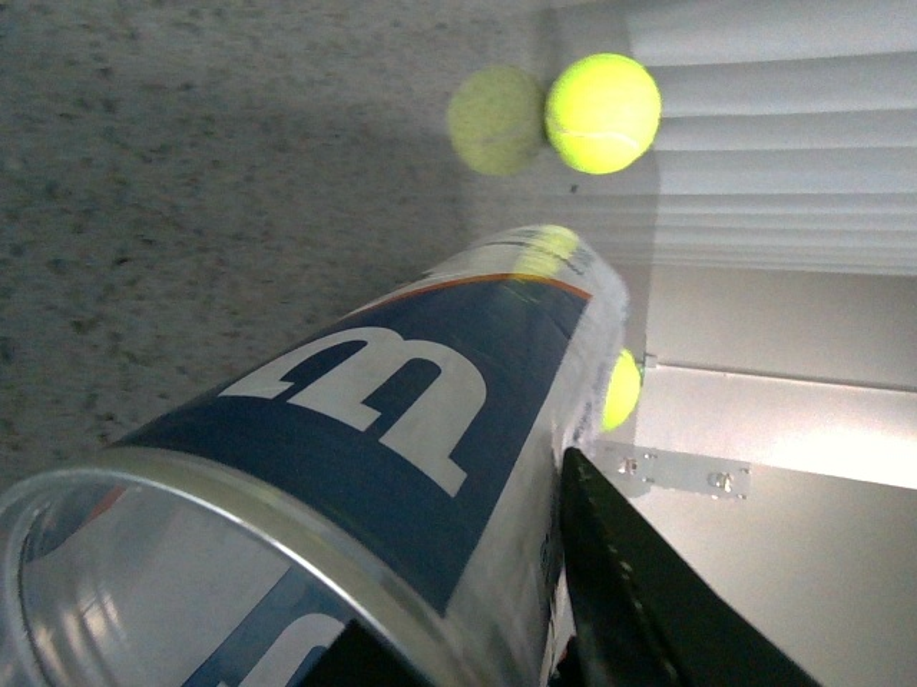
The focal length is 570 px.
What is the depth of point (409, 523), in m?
0.065
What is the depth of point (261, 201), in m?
0.137
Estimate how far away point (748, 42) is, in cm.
62.3
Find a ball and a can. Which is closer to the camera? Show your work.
Ball: at (603, 108), depth: about 31.6 cm
Can: at (367, 480), depth: about 6.7 cm
Compare the depths: 6.7 < 31.6
Answer: can
